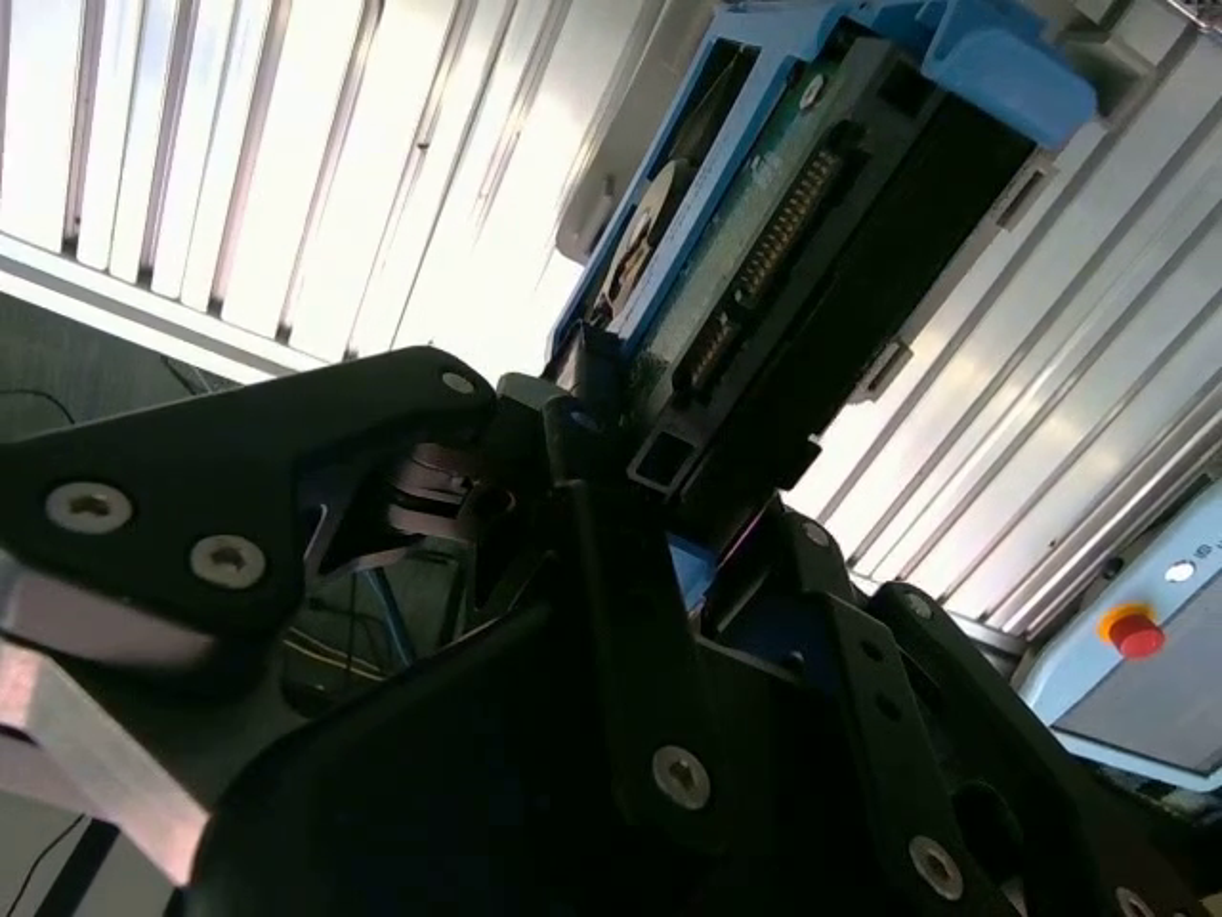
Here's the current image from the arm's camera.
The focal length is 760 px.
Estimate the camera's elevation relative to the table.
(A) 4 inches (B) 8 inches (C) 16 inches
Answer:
(C) 16 inches
